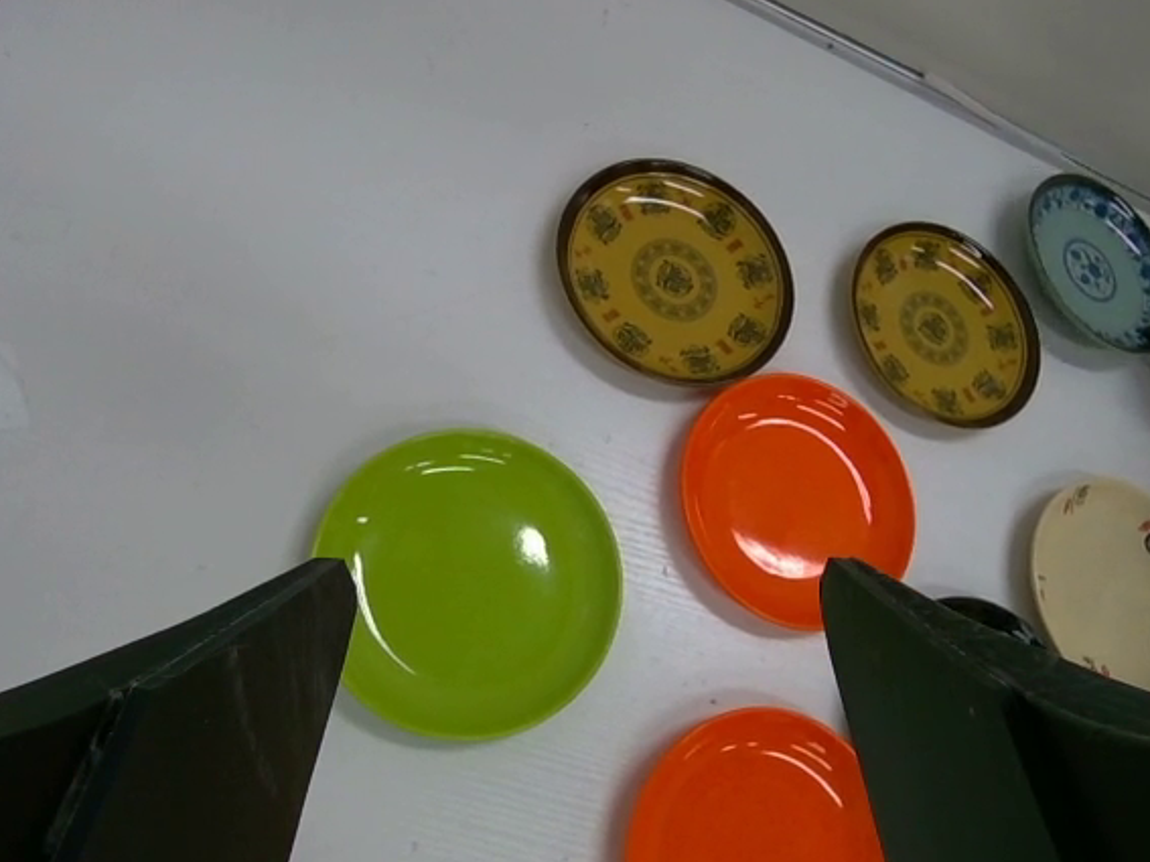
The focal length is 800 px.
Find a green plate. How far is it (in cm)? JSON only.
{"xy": [475, 542], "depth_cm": 39.4}
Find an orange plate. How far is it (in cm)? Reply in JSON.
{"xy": [796, 485], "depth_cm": 46.4}
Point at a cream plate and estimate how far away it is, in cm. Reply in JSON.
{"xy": [1120, 579], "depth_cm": 52.6}
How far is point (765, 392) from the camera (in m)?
0.466
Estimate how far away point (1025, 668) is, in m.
0.090
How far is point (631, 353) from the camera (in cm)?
45.4
